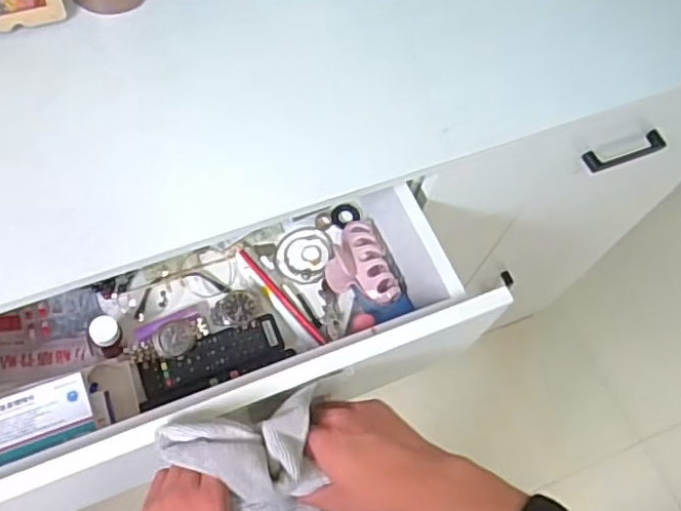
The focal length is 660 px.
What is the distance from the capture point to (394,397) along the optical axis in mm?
1628

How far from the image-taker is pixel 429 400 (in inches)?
64.28

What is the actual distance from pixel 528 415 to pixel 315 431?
3.937 ft

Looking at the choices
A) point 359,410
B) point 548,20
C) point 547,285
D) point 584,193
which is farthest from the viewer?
point 547,285

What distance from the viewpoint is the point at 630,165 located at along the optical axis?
115.9 cm

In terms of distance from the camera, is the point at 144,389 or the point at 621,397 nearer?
the point at 144,389

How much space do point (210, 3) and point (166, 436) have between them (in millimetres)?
476

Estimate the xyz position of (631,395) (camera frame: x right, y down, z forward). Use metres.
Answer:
(0.687, 0.332, 1.597)

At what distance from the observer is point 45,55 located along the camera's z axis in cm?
66.1

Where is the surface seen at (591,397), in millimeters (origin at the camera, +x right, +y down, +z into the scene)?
(592, 337, 1590)

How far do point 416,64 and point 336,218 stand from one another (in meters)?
0.20

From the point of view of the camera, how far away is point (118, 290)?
733 millimetres

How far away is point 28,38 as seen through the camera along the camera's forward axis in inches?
25.96

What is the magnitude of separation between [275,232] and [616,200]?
2.401 ft

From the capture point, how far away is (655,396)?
1597 millimetres

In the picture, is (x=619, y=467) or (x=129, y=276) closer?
(x=129, y=276)

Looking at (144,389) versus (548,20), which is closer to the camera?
(144,389)

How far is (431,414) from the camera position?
5.361 feet

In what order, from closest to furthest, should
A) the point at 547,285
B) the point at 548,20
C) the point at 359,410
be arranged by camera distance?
the point at 359,410 < the point at 548,20 < the point at 547,285

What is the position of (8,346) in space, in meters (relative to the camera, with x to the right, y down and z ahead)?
(-0.344, 0.094, 0.662)

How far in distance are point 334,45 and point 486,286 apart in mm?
612

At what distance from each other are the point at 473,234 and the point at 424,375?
685mm

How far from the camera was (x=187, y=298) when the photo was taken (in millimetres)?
732
